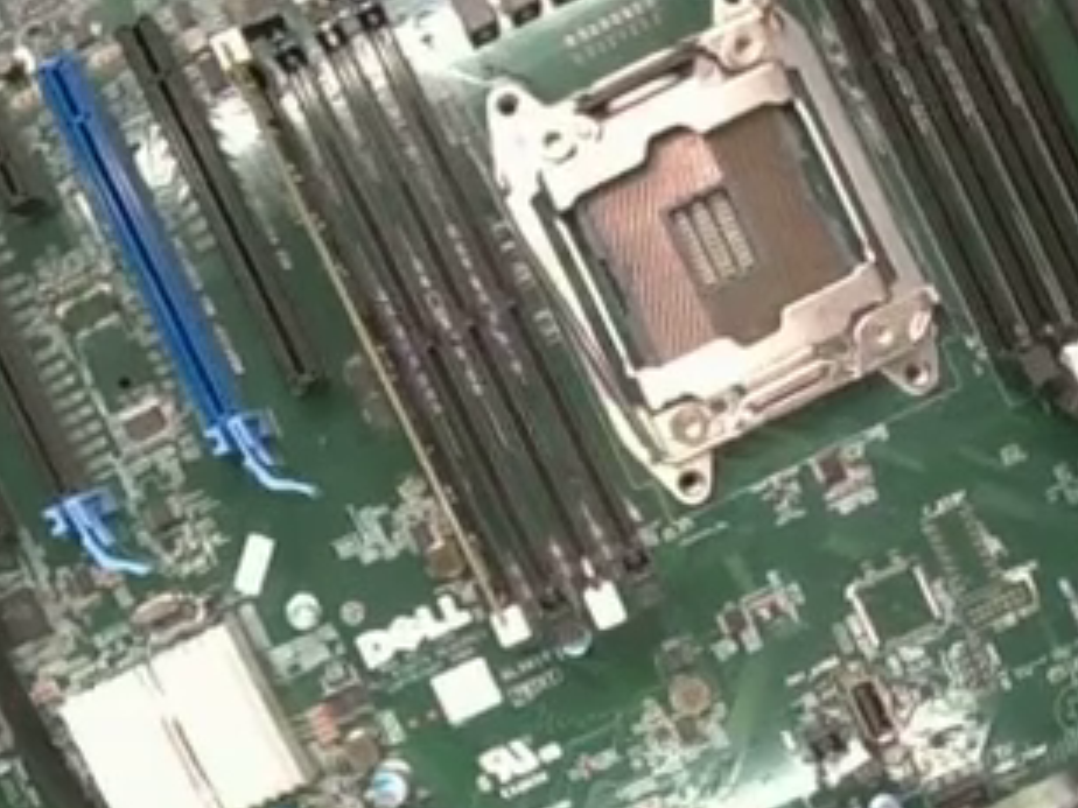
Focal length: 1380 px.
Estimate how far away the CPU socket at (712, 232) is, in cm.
30.7
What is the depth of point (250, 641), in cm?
32.0
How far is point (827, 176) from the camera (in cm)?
30.6
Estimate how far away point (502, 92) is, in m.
0.310
